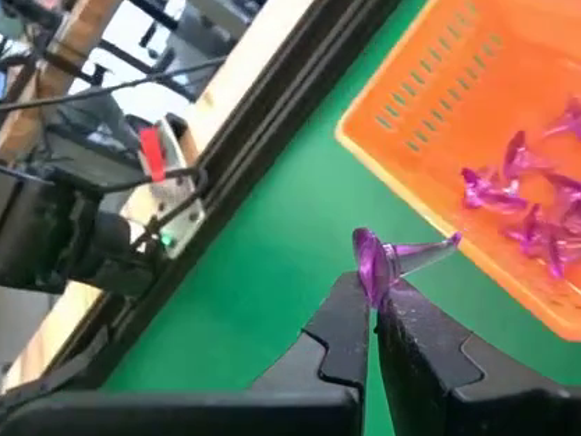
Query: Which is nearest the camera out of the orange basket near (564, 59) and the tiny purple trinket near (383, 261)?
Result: tiny purple trinket
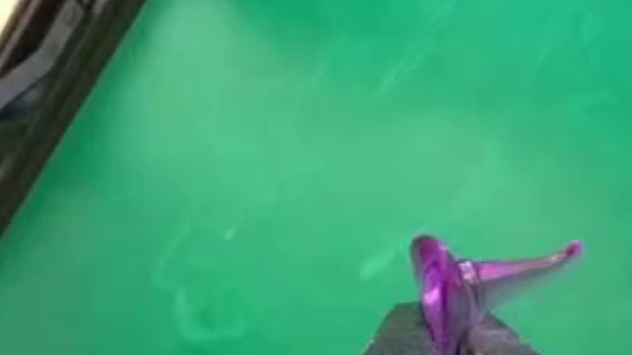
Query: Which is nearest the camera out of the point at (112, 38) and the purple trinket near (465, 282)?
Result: purple trinket near (465, 282)
